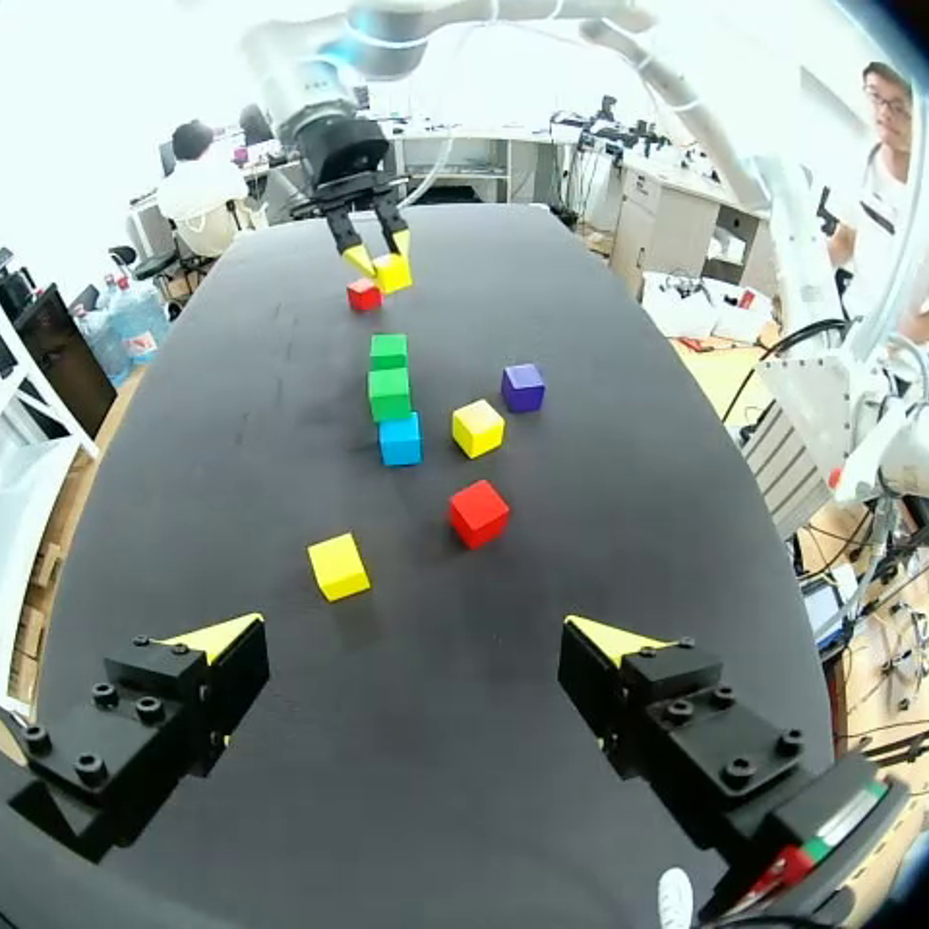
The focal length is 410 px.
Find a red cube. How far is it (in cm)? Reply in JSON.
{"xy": [477, 508], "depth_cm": 27.0}
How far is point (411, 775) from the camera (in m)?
0.195
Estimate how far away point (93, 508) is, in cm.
32.4
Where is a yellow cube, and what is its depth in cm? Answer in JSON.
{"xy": [339, 569], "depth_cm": 24.9}
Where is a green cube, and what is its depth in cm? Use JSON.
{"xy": [386, 386], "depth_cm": 30.5}
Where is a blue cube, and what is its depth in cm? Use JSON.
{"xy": [399, 434], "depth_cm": 31.2}
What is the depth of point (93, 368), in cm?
144.8
